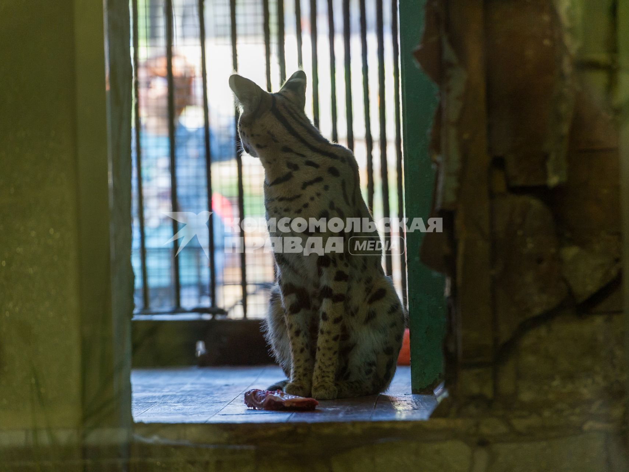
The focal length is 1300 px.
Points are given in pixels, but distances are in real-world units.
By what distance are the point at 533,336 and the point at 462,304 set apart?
296mm

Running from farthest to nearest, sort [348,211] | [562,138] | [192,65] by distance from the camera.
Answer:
[192,65] → [348,211] → [562,138]

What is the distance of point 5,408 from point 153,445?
1.89 feet

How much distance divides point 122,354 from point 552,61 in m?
1.93

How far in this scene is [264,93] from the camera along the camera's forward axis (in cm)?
760

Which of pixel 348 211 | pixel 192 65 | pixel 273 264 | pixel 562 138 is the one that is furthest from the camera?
pixel 192 65

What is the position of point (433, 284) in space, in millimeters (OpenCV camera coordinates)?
(663, 269, 7215)

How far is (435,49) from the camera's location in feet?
15.9

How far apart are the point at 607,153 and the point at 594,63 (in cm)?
34

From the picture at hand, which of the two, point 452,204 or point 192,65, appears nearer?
point 452,204

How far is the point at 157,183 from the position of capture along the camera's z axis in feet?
39.0

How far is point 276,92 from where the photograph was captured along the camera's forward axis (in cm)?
793

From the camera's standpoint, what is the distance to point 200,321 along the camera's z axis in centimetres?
1097

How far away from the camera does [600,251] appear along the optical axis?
476 centimetres

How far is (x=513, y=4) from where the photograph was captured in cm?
473

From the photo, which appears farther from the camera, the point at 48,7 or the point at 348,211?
the point at 348,211

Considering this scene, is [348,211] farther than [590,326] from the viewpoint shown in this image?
Yes

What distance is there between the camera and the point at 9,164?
16.3ft

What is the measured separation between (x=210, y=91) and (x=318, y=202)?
4.11m

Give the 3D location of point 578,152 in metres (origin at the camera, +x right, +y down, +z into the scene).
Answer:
(0.97, -0.31, 4.78)

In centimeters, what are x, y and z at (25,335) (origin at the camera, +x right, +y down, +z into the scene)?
(-110, 38, 491)

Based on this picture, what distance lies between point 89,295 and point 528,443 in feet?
5.65

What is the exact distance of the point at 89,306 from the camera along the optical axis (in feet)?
16.0
